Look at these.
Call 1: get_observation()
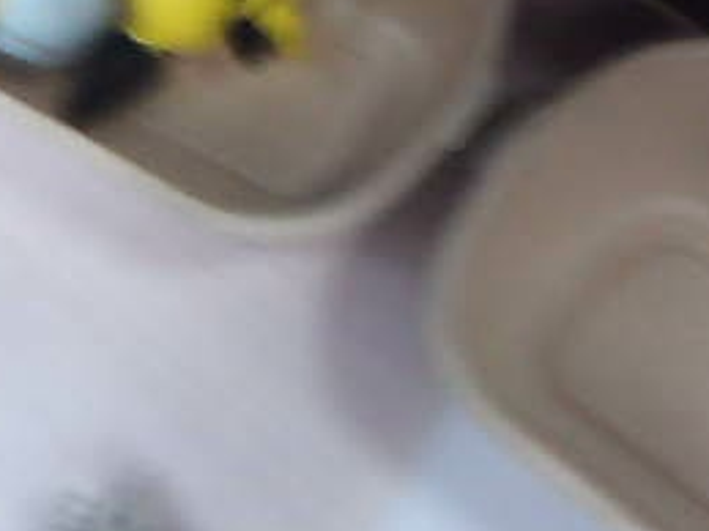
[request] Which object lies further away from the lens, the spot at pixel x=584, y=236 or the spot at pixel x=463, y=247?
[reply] the spot at pixel x=584, y=236
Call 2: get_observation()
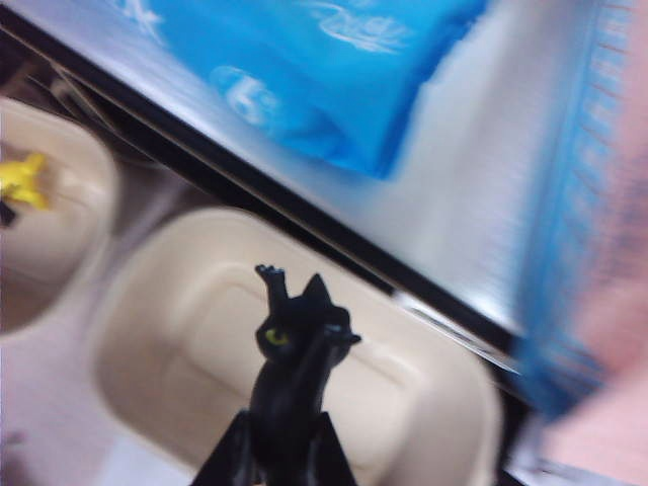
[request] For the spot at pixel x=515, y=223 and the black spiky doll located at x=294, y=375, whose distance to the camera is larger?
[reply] the spot at pixel x=515, y=223
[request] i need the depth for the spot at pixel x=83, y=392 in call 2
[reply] approx. 9.9 in
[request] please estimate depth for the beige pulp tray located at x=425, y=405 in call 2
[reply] approx. 10.0 in
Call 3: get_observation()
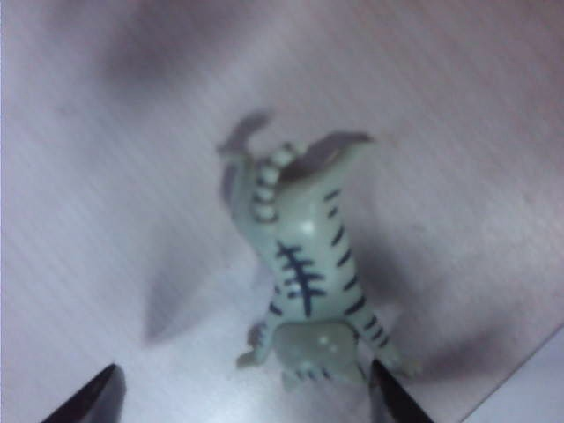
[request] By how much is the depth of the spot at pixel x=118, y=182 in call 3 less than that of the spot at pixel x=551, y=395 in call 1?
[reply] 8.3 in
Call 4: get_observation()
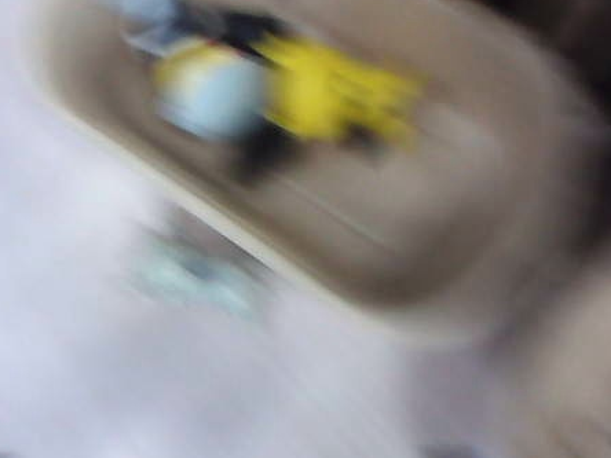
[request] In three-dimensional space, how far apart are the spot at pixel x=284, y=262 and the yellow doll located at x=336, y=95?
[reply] approx. 2.5 in
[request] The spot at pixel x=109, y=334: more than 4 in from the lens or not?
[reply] yes
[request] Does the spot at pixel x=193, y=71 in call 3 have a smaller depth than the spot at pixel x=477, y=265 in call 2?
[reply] yes
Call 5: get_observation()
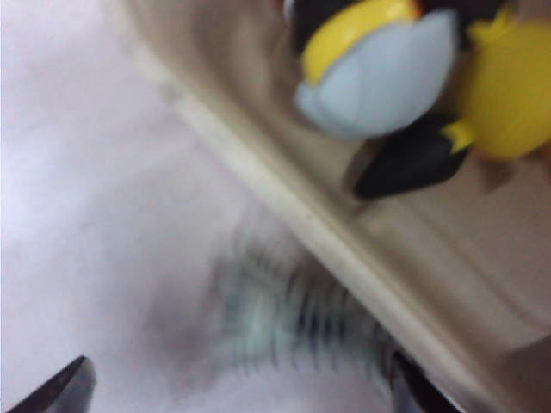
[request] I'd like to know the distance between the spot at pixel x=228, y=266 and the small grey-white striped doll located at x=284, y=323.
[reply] approx. 0.9 in
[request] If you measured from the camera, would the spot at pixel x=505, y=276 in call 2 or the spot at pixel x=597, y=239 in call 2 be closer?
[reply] the spot at pixel x=597, y=239 in call 2
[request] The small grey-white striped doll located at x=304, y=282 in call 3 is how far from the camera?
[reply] approx. 3.3 in
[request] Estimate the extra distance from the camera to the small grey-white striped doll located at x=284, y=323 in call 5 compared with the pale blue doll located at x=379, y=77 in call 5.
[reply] approx. 1.2 in
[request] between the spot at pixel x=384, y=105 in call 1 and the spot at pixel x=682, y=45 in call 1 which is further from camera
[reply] the spot at pixel x=384, y=105 in call 1
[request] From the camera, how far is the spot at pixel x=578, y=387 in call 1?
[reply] approx. 12.3 in
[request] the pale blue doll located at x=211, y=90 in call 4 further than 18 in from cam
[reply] no
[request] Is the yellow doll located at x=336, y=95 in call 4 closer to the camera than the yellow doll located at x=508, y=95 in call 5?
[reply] no
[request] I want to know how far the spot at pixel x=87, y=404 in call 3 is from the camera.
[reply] approx. 3.1 in
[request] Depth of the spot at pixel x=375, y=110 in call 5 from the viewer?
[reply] approx. 3.6 in
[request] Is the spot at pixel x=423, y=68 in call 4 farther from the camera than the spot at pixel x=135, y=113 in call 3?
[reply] yes
